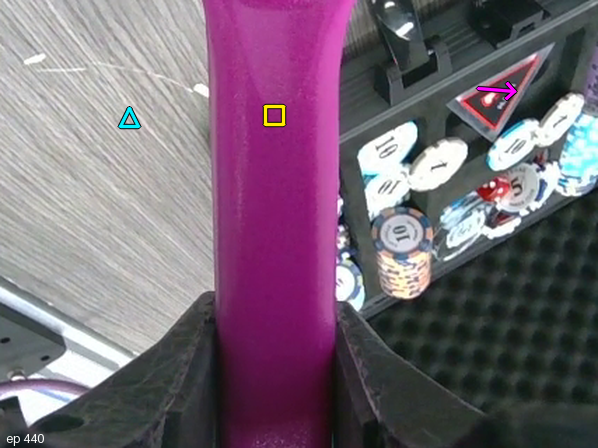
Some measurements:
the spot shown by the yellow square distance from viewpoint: 10.1 cm.
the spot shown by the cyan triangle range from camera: 29.6 cm.
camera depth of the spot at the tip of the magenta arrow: 34.8 cm.
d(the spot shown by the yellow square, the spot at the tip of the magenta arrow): 28.4 cm.
